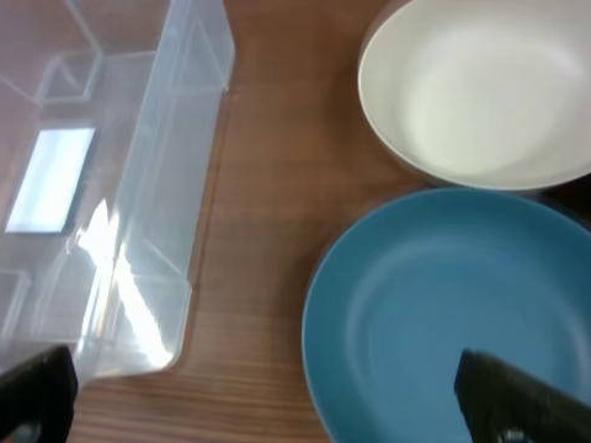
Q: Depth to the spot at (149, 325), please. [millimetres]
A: 286
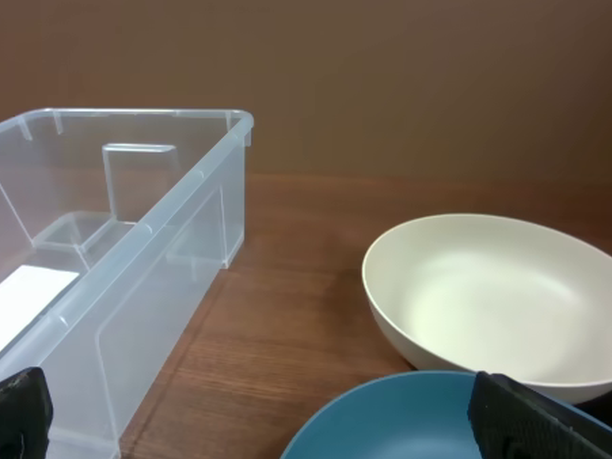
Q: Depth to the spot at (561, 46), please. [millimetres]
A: 511
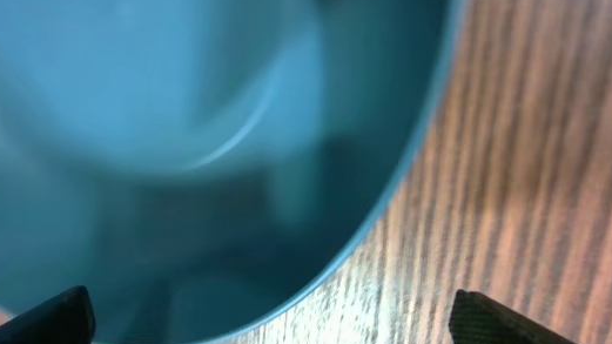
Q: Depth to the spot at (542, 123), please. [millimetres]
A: 107
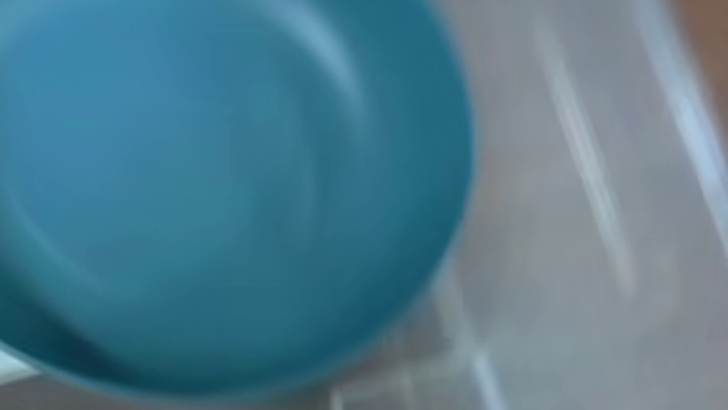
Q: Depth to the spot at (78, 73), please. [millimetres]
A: 288
